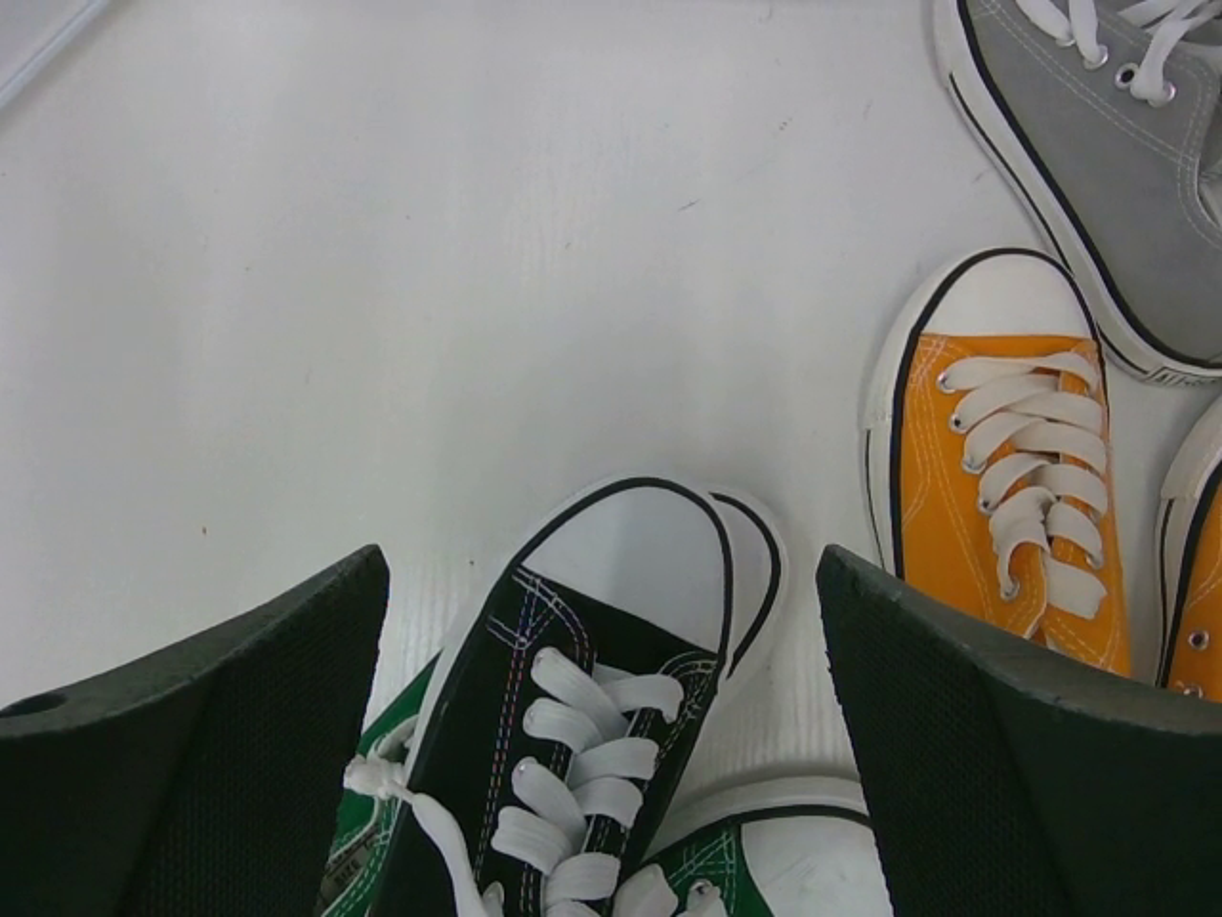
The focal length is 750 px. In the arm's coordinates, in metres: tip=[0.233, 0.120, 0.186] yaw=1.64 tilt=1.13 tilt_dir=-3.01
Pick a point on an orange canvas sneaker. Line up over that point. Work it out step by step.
Orange canvas sneaker: at (1190, 514)
Going straight down, the gripper lands at: (642, 600)
Gap right in the picture ~ 0.203 m
Gap up in the picture ~ 0.033 m
Picture right, in the arm's axes = (cos(yaw), sin(yaw)) = (cos(1.64), sin(1.64)) = (-0.069, 0.998)
Picture up, in the arm's axes = (-sin(yaw), cos(yaw)) = (-0.998, -0.069)
Move = gap right * picture right + gap up * picture up = 0.203 * (-0.069, 0.998) + 0.033 * (-0.998, -0.069) = (-0.047, 0.200) m
Target = tip + move = (0.233, 0.120) + (-0.047, 0.200) = (0.186, 0.320) m
Length of the move = sqrt((-0.047)**2 + 0.200**2) = 0.205 m
Lined up already (within 0.02 m)? 0.205 >= 0.02, so no
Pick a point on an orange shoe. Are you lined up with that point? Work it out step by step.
Orange shoe: at (986, 409)
Going straight down, the gripper lands at: (642, 600)
Gap right in the picture ~ 0.126 m
Gap up in the picture ~ 0.070 m
Picture right, in the arm's axes = (cos(yaw), sin(yaw)) = (cos(1.64), sin(1.64)) = (-0.069, 0.998)
Picture up, in the arm's axes = (-sin(yaw), cos(yaw)) = (-0.998, -0.069)
Move = gap right * picture right + gap up * picture up = 0.126 * (-0.069, 0.998) + 0.070 * (-0.998, -0.069) = (-0.079, 0.121) m
Target = tip + move = (0.233, 0.120) + (-0.079, 0.121) = (0.154, 0.241) m
Length of the move = sqrt((-0.079)**2 + 0.121**2) = 0.145 m
Lined up (within 0.02 m)? 0.145 >= 0.02, so no
